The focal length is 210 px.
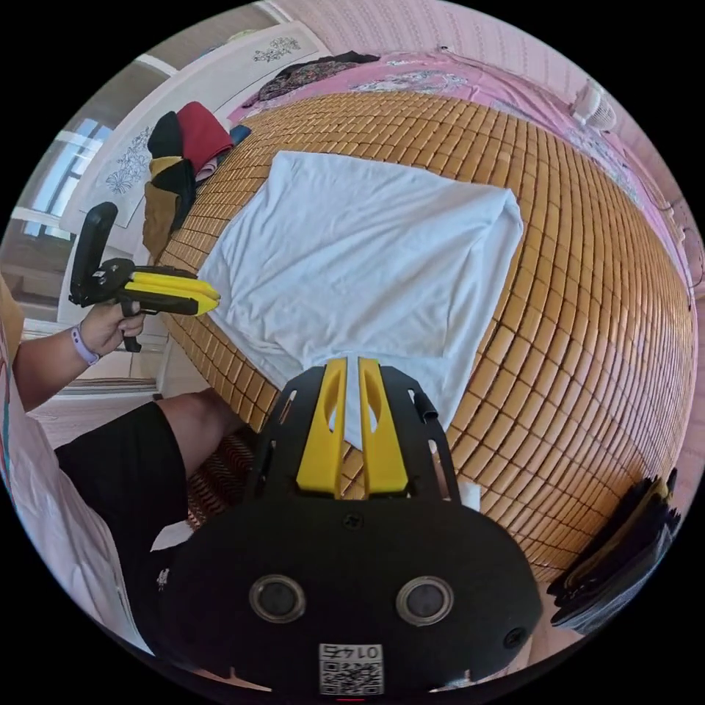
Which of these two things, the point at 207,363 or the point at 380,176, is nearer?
the point at 380,176

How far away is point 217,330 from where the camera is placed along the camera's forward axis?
0.954 ft

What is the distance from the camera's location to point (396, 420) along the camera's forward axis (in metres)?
0.078

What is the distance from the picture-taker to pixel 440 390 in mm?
195

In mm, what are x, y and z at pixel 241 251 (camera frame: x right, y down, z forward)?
(-186, -177, 288)

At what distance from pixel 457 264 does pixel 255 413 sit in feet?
1.025

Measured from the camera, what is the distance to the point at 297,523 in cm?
4.2

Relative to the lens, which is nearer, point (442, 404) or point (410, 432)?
point (410, 432)

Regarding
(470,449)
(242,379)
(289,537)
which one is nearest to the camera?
(289,537)

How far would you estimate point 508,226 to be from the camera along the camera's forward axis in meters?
0.174

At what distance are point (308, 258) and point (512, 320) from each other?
255 millimetres

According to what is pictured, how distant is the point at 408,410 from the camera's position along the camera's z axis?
3.24 inches

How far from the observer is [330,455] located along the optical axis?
0.067m

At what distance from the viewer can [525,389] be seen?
0.558 ft

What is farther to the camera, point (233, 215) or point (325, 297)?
point (233, 215)

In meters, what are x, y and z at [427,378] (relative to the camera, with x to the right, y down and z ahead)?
(0.076, 0.021, 0.199)

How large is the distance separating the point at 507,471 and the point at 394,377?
0.203 m

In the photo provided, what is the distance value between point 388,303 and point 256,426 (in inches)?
9.27

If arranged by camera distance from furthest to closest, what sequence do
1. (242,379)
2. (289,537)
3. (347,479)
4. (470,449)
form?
(242,379), (347,479), (470,449), (289,537)

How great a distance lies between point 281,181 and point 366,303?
0.983 ft

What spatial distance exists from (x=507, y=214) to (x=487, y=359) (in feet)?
0.615

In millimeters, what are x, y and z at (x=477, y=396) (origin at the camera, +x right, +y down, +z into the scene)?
(128, 39, 186)

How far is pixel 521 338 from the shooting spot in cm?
17.4
